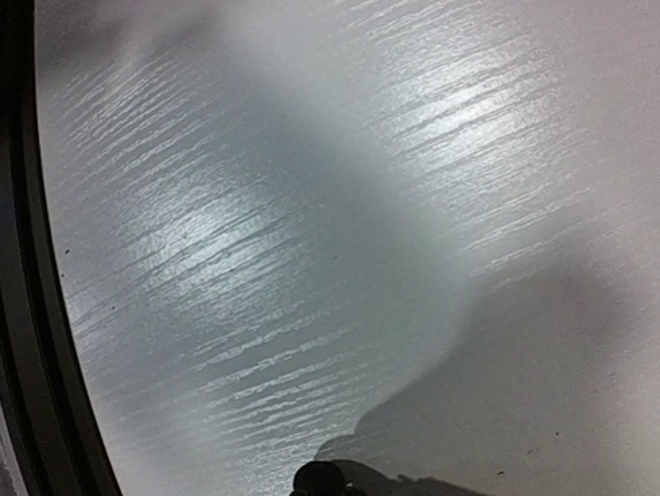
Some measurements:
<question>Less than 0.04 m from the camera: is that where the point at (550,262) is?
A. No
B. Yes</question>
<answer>A. No</answer>
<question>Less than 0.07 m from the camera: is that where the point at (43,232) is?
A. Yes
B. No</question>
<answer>B. No</answer>
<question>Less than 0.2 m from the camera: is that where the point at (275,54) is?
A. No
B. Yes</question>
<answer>B. Yes</answer>
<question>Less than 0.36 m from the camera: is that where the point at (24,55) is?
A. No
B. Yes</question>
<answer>B. Yes</answer>
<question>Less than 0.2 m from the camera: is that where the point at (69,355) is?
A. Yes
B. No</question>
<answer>A. Yes</answer>
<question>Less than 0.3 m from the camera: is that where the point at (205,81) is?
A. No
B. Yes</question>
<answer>B. Yes</answer>
